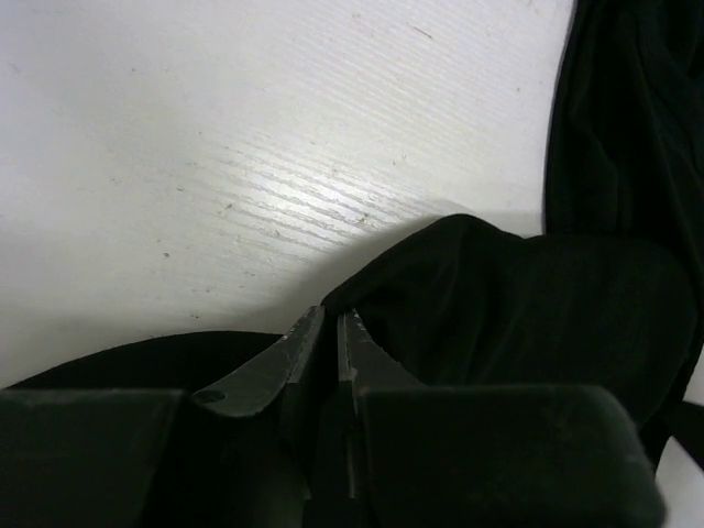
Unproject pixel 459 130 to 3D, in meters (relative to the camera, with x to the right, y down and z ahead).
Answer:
(0.053, -0.065, 0.198)

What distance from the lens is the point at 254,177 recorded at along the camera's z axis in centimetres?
16.2

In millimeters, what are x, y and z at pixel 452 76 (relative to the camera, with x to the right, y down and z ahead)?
(50, -88, 195)

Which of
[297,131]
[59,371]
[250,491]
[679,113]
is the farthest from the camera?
[679,113]

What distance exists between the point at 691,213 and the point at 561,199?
0.283 feet

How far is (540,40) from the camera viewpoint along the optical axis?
0.214 m

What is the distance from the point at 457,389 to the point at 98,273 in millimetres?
143

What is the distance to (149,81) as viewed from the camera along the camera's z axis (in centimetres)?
14.6

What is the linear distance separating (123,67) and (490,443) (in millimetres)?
162

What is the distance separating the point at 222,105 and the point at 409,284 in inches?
4.00

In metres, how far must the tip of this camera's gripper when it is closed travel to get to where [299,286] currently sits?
0.028

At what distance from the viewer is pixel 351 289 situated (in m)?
0.170

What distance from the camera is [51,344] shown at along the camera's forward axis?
5.49 inches

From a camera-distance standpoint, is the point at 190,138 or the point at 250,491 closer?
the point at 250,491

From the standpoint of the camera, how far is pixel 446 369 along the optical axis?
0.185m

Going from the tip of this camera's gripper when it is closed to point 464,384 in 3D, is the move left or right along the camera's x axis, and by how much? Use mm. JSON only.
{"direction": "right", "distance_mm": 59}

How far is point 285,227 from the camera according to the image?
0.168 metres

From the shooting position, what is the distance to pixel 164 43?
0.484 feet

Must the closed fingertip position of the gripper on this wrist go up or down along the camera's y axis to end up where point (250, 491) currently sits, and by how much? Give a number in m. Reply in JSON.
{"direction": "down", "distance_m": 0.016}

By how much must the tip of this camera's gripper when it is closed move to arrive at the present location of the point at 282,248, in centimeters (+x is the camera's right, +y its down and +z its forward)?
(-1.9, -2.5, 1.9)

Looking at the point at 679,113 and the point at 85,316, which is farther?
the point at 679,113

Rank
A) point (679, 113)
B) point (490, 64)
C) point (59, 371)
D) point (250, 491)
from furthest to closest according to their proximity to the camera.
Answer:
1. point (679, 113)
2. point (490, 64)
3. point (59, 371)
4. point (250, 491)

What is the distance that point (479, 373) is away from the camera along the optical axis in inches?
7.67

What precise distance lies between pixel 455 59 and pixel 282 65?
3.26 inches

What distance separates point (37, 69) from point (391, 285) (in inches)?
5.61

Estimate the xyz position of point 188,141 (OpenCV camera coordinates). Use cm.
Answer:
(-5.5, -4.6, 15.2)
